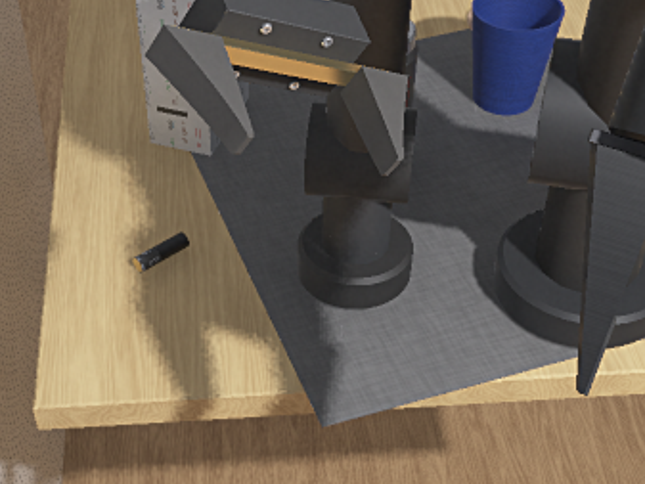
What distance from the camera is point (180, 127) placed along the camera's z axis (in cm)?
104.0

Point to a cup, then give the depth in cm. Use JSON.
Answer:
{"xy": [510, 50], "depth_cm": 104.7}

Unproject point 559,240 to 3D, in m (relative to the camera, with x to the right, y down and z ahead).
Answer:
(0.177, -0.001, 0.864)

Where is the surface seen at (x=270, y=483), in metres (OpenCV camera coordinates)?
(-0.081, 0.377, 1.737)

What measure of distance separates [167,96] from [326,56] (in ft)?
1.702

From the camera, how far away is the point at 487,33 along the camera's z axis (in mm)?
1047

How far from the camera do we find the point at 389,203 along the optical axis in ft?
2.868

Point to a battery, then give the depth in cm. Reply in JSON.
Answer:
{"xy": [161, 251], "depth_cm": 93.8}

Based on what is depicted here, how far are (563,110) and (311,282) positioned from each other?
0.247 metres

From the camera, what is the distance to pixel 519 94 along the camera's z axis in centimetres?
108.8

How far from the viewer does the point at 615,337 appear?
874 mm

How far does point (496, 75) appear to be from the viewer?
1.073m

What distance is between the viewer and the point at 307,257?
2.966 ft

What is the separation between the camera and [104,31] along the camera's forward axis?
1211mm
